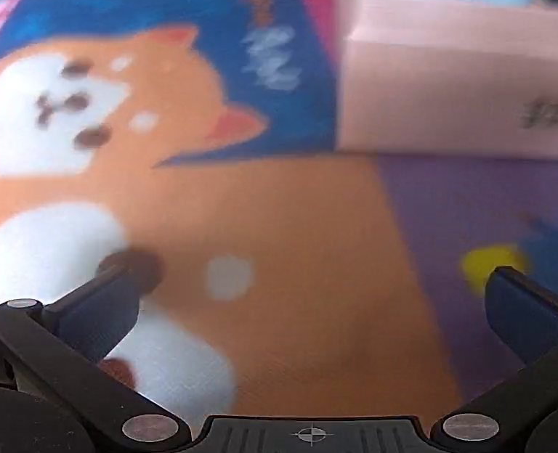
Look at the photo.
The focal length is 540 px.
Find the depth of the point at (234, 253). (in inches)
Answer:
Approximately 7.2 inches
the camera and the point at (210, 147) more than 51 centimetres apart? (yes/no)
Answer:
No
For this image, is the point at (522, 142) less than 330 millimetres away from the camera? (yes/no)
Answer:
Yes
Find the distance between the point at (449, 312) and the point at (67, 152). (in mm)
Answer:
Approximately 163 millimetres
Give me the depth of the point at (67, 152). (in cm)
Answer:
Approximately 21.8 centimetres
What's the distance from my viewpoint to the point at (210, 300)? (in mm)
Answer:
Approximately 168 millimetres
